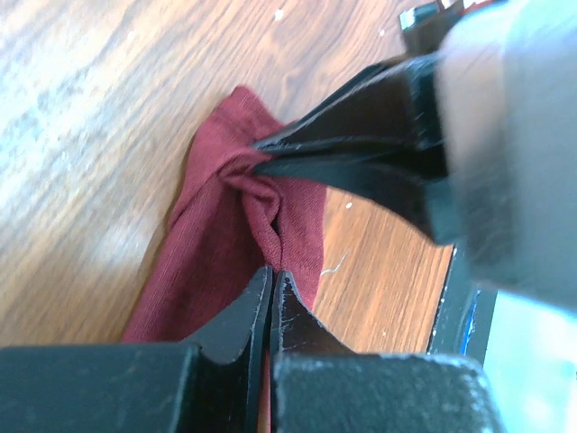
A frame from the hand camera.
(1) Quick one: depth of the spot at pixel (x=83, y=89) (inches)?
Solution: Around 6.1 inches.
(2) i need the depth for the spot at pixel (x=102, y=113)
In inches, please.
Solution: Its depth is about 6.3 inches.
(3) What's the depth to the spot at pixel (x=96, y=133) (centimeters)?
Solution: Approximately 15.8 centimeters.
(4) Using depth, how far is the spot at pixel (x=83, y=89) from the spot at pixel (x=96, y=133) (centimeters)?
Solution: approx 2.0 centimeters
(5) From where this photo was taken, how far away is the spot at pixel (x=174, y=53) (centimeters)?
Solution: Looks like 18.5 centimeters.
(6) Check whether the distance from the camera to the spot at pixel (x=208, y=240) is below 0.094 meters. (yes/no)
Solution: No
